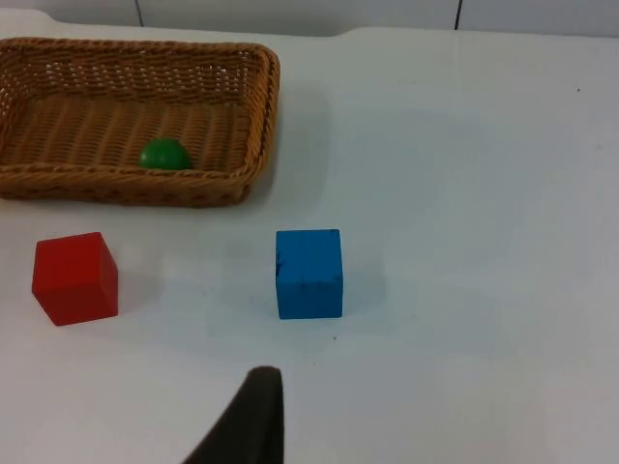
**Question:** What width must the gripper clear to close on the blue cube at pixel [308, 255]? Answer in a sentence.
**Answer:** The physical width of the blue cube at pixel [308, 255] comes out to 4.8 centimetres.

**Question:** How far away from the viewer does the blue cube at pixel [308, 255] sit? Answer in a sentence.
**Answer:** The camera is separated from the blue cube at pixel [308, 255] by 43.6 centimetres.

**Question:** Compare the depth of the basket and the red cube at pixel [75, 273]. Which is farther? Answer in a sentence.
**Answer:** Of the basket and the red cube at pixel [75, 273], the more remote from the camera is the basket.

